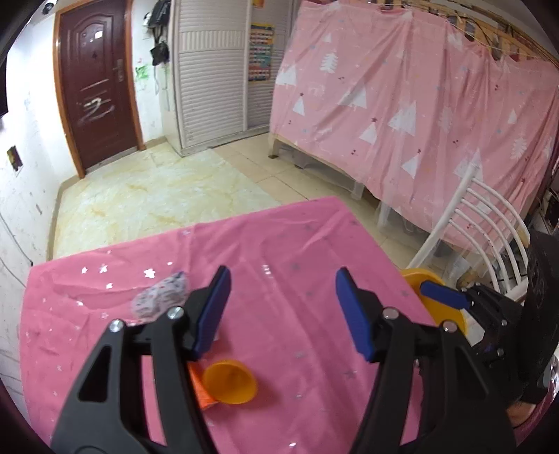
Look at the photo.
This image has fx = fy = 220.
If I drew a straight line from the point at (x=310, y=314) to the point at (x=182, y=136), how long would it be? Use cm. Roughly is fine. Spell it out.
two hundred seven centimetres
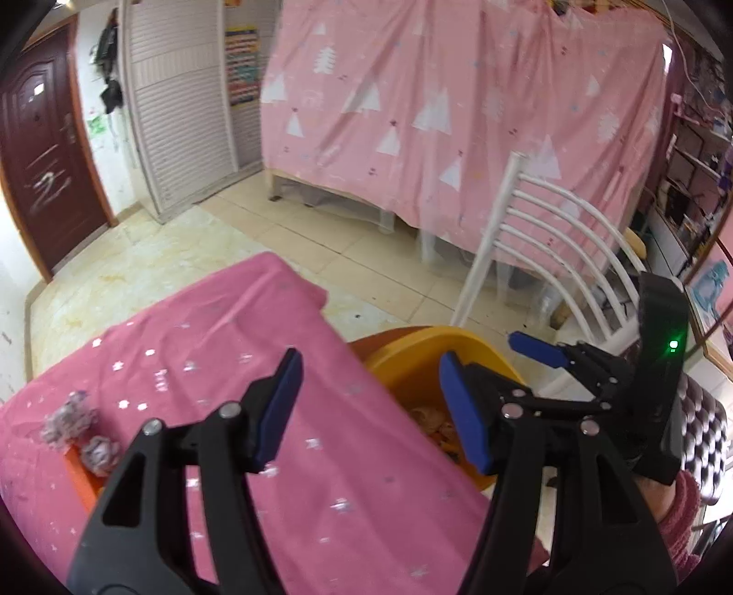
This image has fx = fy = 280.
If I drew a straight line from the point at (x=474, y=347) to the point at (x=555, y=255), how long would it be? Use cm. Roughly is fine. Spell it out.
twenty-two centimetres
